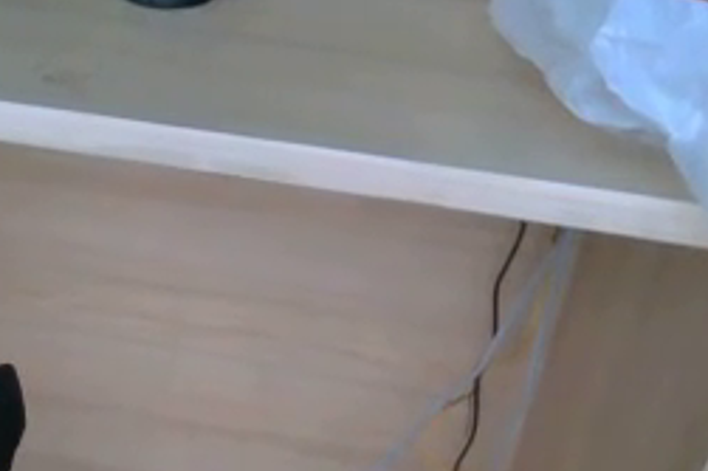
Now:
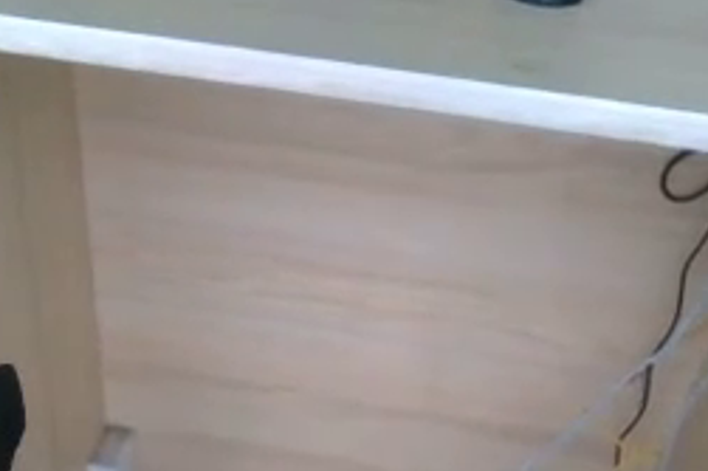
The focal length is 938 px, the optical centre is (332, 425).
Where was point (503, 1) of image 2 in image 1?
[113, 2]
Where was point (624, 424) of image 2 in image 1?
[460, 444]
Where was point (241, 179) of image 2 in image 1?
[33, 189]
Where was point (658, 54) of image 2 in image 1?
[239, 64]
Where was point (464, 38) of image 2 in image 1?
[16, 46]
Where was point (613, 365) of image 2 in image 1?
[441, 385]
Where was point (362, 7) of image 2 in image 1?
out of view
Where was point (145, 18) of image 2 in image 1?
out of view
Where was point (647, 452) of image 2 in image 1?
out of view
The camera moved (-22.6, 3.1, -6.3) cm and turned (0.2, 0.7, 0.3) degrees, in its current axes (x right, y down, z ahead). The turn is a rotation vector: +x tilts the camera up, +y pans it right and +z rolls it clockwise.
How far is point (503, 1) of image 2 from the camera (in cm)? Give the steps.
Same point in image 1: (113, 2)
Lens distortion: small
With the camera's turn undone = (113, 2) rotated by (-0.2, -0.7, -0.3) degrees = (99, 6)
Parallax in x = 99 - 503 = -404 px
Pixels from centre = 99 - 332 = -233 px
Depth = (focal length * move right - pixels from centre * move ahead) / parallax = (938 * (-22.6) - (-233) * (-6.3)) / (-404) = (-21198.8 - 1467.9) / (-404) = -22666.7 / (-404) = 56.1 cm
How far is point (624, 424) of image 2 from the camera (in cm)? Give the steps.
Same point in image 1: (460, 444)
Lens distortion: small
With the camera's turn undone = (460, 444) rotated by (-0.2, -0.7, -0.3) degrees = (448, 447)
Parallax in x = 448 - 624 = -176 px
Pixels from centre = 448 - 332 = 116 px
Depth = (focal length * move right - pixels from centre * move ahead) / parallax = (938 * (-22.6) - 116 * (-6.3)) / (-176) = (-21198.8 - (-730.8)) / (-176) = -20468 / (-176) = 116.3 cm
